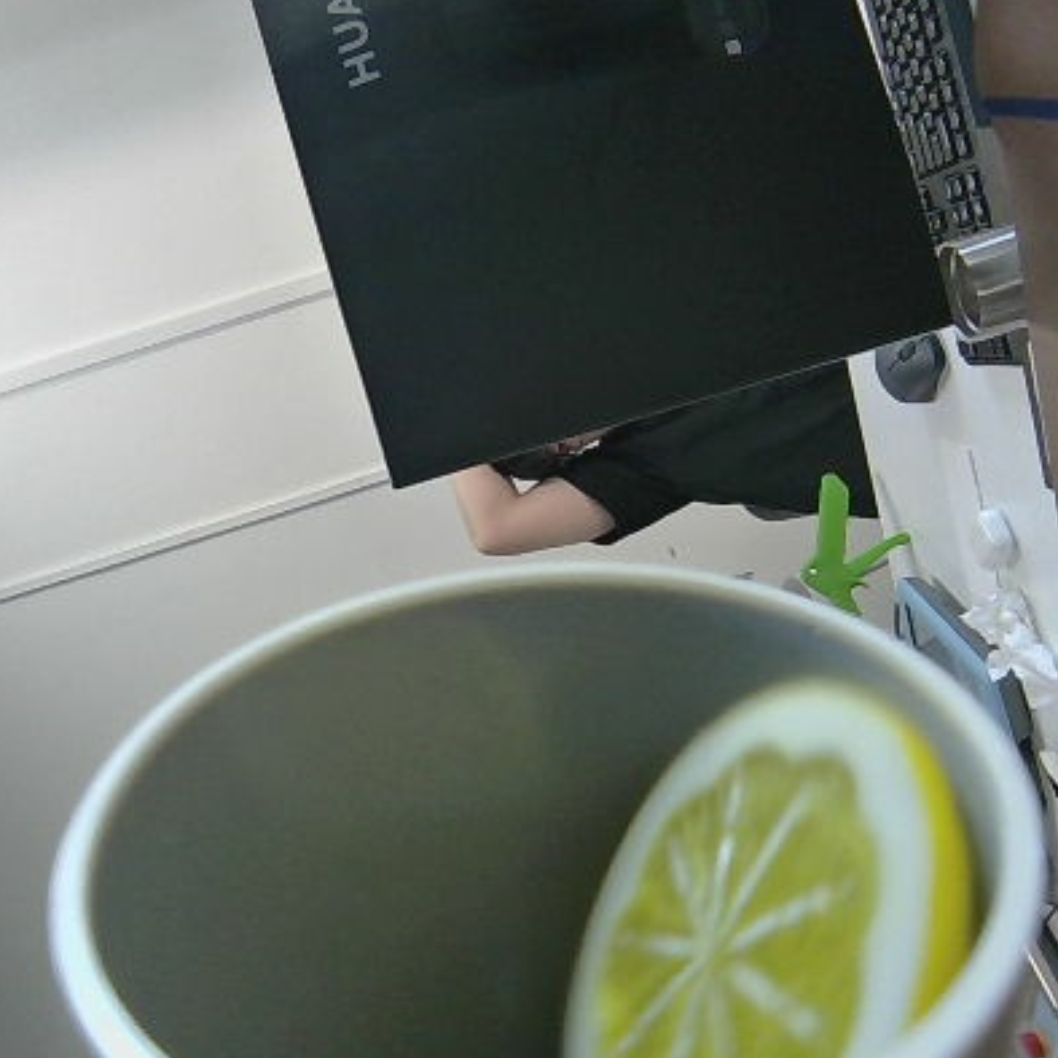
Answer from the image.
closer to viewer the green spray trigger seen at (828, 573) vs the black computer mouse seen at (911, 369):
the black computer mouse
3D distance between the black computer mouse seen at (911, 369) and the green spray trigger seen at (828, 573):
33.1 cm
